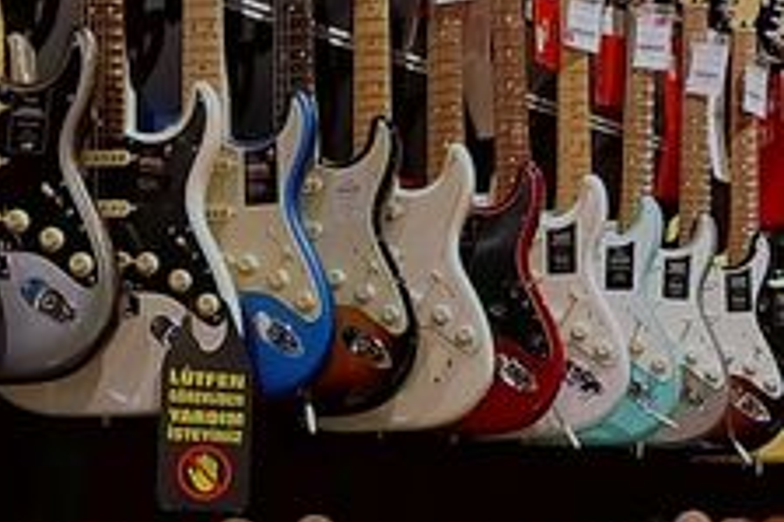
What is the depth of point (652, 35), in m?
3.246
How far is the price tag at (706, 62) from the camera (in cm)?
334.2
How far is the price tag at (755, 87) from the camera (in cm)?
350.0
